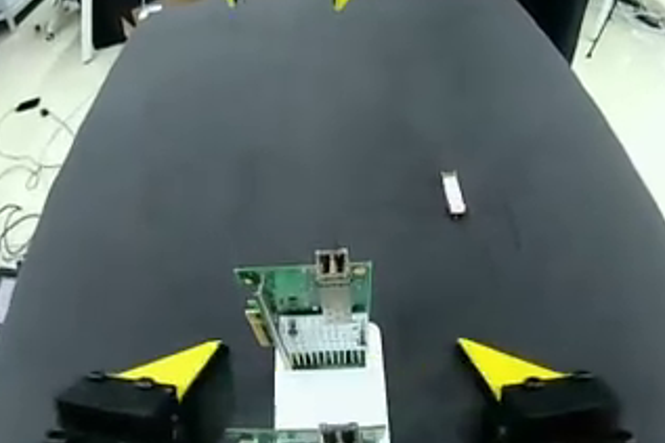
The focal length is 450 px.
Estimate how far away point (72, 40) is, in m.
2.265
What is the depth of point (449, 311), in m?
0.336
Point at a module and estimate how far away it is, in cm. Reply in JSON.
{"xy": [307, 309], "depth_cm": 22.7}
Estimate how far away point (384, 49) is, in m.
0.584
